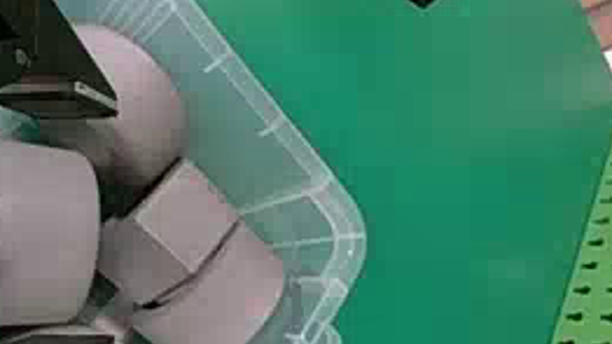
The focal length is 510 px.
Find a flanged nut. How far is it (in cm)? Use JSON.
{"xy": [216, 293], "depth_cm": 30.8}
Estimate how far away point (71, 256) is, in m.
0.255
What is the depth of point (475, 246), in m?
0.652
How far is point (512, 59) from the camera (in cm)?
76.5
